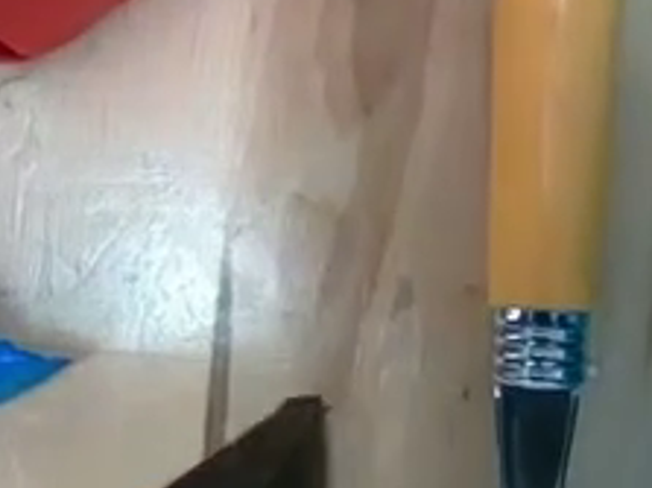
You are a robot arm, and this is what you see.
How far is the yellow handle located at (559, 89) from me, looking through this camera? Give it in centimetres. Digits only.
10
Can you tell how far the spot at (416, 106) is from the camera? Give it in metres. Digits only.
0.11
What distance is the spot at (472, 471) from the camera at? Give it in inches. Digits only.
4
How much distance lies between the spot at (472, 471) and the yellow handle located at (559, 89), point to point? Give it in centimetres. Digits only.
4
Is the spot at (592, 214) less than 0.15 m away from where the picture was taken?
yes
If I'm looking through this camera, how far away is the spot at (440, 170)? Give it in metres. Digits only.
0.11
